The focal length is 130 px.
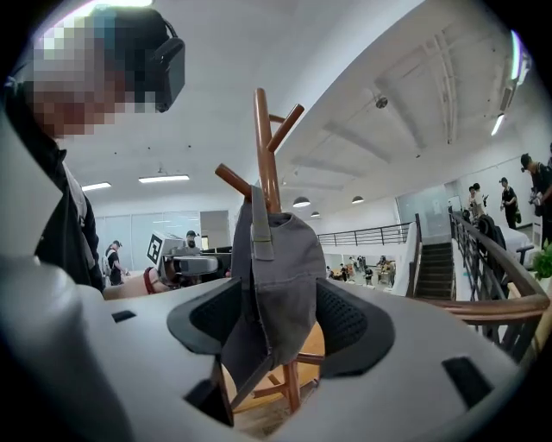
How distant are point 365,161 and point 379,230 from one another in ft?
9.415

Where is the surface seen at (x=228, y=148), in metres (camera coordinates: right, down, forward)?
(-1.194, -1.730, 2.923)

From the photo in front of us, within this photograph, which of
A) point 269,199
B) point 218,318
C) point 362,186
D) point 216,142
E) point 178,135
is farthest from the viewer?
point 362,186

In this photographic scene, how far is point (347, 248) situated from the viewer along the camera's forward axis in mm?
5967

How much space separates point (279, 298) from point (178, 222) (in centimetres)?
424.9

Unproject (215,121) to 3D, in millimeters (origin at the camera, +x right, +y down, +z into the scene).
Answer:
(-1233, -1940, 2111)

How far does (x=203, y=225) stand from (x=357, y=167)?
5.557 meters

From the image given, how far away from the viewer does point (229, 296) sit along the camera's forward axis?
0.073m

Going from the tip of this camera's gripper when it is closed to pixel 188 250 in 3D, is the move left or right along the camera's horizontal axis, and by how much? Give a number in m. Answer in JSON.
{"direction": "left", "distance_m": 0.188}

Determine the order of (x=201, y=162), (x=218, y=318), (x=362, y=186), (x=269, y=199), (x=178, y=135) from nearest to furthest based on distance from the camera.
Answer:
(x=218, y=318), (x=269, y=199), (x=178, y=135), (x=201, y=162), (x=362, y=186)

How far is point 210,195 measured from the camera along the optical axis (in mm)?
3819

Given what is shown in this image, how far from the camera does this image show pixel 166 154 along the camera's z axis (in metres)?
2.439

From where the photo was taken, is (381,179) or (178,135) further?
(381,179)

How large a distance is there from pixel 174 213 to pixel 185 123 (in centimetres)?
246.6

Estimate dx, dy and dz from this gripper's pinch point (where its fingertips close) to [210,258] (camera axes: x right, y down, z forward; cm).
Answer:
(-10.9, 1.7, 10.0)

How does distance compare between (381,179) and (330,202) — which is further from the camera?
(330,202)

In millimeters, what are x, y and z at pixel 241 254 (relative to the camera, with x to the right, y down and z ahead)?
(-30, 31, 109)

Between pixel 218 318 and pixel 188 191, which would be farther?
pixel 188 191

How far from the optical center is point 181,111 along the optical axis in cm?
166.0

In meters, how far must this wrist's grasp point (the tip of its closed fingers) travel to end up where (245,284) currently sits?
0.021

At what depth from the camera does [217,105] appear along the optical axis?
180.0 cm

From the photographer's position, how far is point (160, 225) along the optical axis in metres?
3.070

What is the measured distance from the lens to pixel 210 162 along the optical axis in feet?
10.606

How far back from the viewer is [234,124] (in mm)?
2302

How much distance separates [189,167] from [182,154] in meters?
0.556

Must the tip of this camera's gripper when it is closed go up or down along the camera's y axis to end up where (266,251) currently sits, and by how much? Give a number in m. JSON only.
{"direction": "up", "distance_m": 0.025}

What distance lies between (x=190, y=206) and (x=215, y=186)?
0.972m
